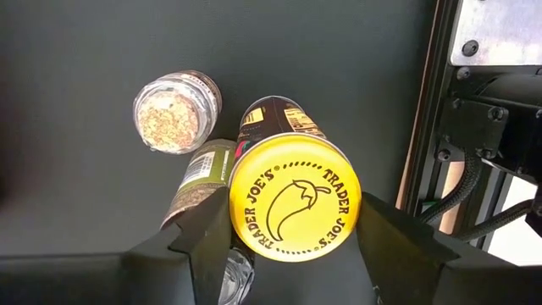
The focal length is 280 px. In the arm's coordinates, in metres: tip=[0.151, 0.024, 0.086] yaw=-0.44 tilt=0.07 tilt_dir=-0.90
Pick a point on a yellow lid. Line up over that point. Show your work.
Yellow lid: at (296, 190)
Spot straight below the gripper: (298, 200)
Offset right in the image ≈ -0.002 m
Offset up in the image ≈ 0.009 m
Image right, in the arm's axes = (cos(yaw), sin(yaw)) = (cos(-0.44), sin(-0.44)) = (0.905, -0.426)
Image up, in the arm's axes = (-sin(yaw), cos(yaw)) = (0.426, 0.905)
Move = offset right × image right + offset up × image up = -0.002 × (0.905, -0.426) + 0.009 × (0.426, 0.905) = (0.002, 0.009) m
Target = tip + move = (0.151, 0.024) + (0.002, 0.009) = (0.153, 0.033) m
Distance to move = √(0.002² + 0.009²) = 0.009 m
Lined up before moving (within 0.02 m)? 0.009 < 0.02, so yes
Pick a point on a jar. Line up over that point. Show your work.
Jar: at (178, 102)
Spot straight below the gripper: (298, 200)
Offset right in the image ≈ -0.053 m
Offset up in the image ≈ 0.031 m
Image right, in the arm's axes = (cos(yaw), sin(yaw)) = (cos(-0.44), sin(-0.44)) = (0.905, -0.426)
Image up, in the arm's axes = (-sin(yaw), cos(yaw)) = (0.426, 0.905)
Move = offset right × image right + offset up × image up = -0.053 × (0.905, -0.426) + 0.031 × (0.426, 0.905) = (-0.035, 0.051) m
Target = tip + move = (0.151, 0.024) + (-0.035, 0.051) = (0.116, 0.075) m
Distance to move = √((-0.035)² + 0.051²) = 0.062 m
Lined up before moving (within 0.02 m)? 0.062 ≥ 0.02, so no
